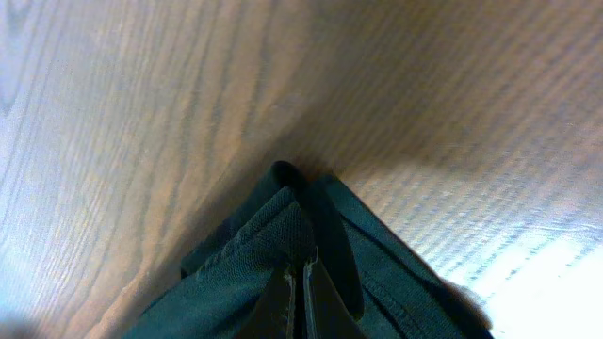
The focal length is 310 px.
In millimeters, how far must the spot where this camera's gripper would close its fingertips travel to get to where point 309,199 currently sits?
59

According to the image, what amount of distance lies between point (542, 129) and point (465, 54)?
0.039 m

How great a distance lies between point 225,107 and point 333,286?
132mm

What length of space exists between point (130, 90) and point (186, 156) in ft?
0.223

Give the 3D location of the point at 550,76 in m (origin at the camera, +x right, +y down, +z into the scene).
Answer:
(0.088, -0.032, 0.105)

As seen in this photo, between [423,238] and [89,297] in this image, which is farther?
[89,297]

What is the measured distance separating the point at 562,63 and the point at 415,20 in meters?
0.053

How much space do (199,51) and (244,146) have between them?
0.207 ft

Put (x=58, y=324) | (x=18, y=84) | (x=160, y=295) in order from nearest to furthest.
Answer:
1. (x=160, y=295)
2. (x=18, y=84)
3. (x=58, y=324)

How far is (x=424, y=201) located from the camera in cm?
13.2

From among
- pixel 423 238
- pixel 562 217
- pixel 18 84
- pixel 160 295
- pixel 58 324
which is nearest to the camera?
pixel 562 217

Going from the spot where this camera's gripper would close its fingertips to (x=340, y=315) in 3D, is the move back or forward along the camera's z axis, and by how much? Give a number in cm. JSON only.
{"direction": "back", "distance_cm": 3.5}

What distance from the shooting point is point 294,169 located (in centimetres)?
16.1

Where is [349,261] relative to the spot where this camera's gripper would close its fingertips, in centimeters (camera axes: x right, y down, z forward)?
(2.5, 1.1, 5.4)

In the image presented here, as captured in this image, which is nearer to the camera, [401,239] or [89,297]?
[401,239]

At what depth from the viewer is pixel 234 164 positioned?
7.10 inches

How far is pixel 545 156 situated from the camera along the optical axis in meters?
0.110

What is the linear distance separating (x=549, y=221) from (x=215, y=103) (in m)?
0.168

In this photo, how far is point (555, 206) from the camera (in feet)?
0.362

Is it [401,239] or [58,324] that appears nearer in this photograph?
[401,239]

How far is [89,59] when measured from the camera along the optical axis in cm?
23.2

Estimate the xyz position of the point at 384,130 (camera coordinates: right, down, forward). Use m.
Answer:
(0.038, -0.017, 0.135)

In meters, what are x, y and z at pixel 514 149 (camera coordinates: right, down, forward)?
(0.081, -0.007, 0.114)

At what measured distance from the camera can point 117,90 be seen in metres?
0.223

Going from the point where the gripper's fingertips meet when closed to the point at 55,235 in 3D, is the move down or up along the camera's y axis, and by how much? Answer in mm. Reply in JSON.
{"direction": "down", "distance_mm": 35}

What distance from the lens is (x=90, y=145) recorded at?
9.90 inches

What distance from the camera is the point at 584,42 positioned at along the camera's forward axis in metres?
0.100
